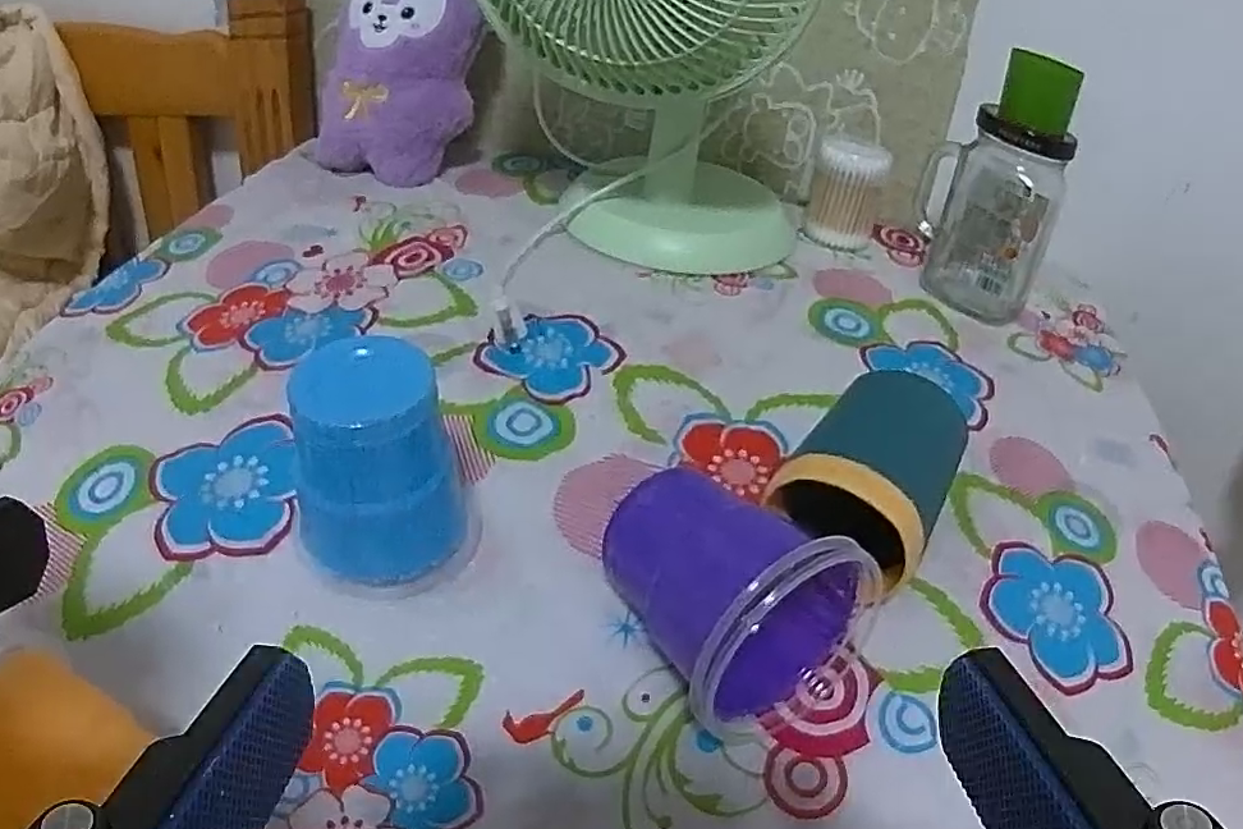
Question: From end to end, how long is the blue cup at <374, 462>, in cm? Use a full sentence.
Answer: The estimated length of the blue cup at <374, 462> is 9.2 cm.

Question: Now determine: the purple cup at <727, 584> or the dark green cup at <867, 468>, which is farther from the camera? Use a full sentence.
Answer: Of the purple cup at <727, 584> and the dark green cup at <867, 468>, the more remote from the camera is the dark green cup.

